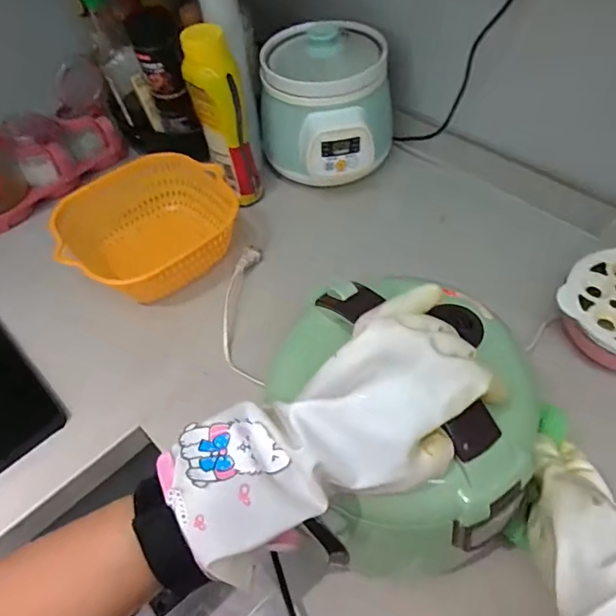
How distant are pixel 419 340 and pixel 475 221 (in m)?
0.537

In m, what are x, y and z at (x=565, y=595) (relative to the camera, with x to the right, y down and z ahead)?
(0.163, 0.182, 0.322)

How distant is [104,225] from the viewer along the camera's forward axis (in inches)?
29.94

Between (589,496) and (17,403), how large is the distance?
0.747 metres

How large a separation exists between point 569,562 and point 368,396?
0.583 ft

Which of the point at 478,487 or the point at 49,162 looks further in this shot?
the point at 49,162

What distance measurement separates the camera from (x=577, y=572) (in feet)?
1.058

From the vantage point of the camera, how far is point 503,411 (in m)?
0.334

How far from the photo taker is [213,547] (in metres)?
0.270

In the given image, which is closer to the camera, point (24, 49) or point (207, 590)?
point (24, 49)

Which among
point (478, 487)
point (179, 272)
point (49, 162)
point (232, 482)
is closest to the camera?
point (232, 482)

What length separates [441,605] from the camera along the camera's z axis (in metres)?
0.520

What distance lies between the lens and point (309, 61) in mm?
710

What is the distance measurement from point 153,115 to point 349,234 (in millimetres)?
382

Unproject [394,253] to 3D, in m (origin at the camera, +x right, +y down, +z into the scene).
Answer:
(0.138, -0.087, 0.810)

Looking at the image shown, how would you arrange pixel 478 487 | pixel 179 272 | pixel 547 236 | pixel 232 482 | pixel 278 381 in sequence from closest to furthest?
pixel 232 482 < pixel 478 487 < pixel 278 381 < pixel 179 272 < pixel 547 236

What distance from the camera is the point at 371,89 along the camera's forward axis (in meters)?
0.714

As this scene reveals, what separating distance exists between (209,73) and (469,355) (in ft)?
1.695

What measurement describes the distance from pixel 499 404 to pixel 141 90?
73.6 cm

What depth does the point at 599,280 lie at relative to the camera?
57.9cm

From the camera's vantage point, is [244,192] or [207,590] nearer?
[244,192]

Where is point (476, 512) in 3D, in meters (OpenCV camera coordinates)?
(0.108, 0.131, 0.326)

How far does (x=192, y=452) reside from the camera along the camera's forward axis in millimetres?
289
